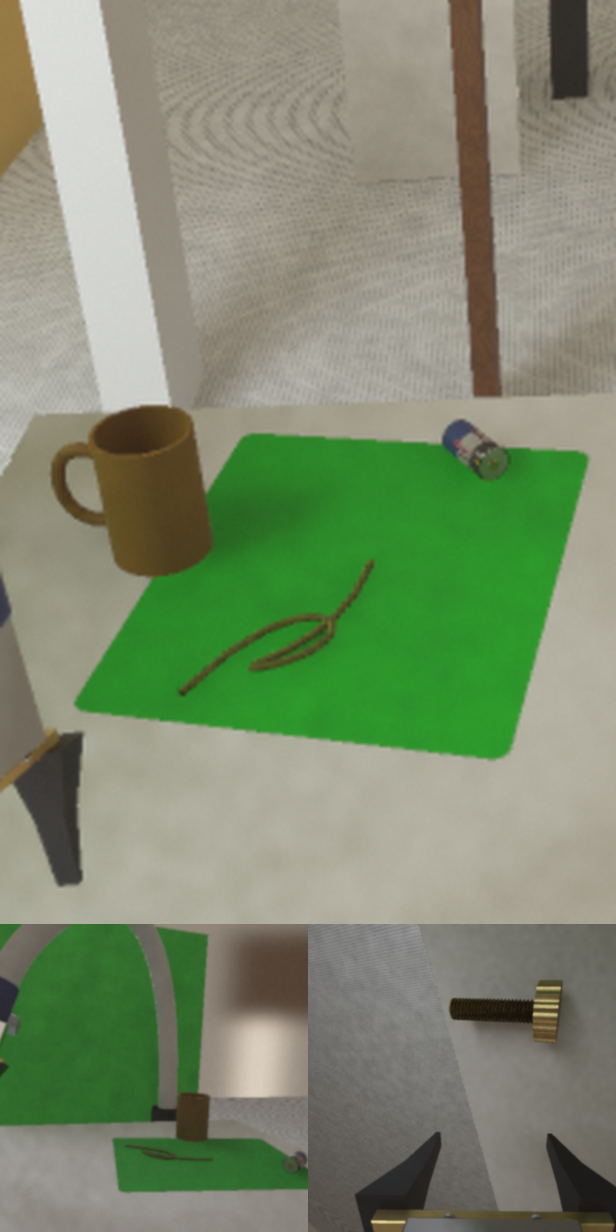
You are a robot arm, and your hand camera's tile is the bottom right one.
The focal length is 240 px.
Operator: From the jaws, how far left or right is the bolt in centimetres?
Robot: The left/right displacement of the bolt relative to the tool tip is 1.9 cm to the right.
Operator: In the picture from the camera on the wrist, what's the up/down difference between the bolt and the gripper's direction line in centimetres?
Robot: The up/down offset of the bolt from the tool axis, in the end effector's frame, is 7.8 cm up.
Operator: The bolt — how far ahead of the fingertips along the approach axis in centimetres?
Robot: Projected onto the approach axis, the distance from the fingertips to the bolt comes to 6.2 cm.
